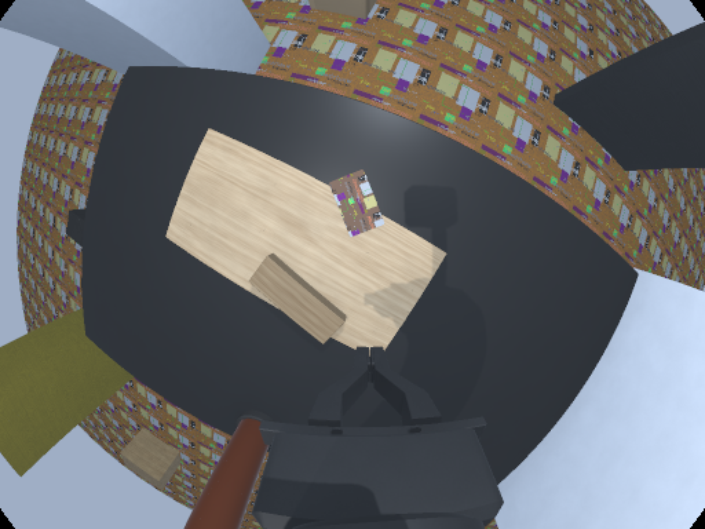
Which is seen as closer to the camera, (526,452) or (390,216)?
(390,216)

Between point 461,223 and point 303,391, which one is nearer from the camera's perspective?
point 461,223

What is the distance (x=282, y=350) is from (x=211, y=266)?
189mm

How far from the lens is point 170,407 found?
5.559 feet

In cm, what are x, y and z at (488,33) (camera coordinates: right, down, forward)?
(82.4, -140.1, 103.6)

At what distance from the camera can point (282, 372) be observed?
44.2cm

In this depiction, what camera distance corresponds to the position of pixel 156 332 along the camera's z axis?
44.7 centimetres

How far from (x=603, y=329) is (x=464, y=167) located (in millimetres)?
495

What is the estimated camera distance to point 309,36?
1.112 m

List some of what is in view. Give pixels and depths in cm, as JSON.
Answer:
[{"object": "card", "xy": [357, 203], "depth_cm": 37.6}, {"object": "block", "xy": [298, 298], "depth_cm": 38.1}]

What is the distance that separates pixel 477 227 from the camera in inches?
14.76

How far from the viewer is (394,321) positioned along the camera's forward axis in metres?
0.410

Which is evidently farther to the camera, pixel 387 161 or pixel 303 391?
pixel 303 391

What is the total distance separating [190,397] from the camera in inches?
18.75

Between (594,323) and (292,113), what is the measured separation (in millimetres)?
705

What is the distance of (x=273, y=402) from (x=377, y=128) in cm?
51.8

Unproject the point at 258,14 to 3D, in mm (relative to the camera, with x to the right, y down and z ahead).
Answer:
(-593, -1570, 1074)

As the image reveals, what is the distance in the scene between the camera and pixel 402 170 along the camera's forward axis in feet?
1.196
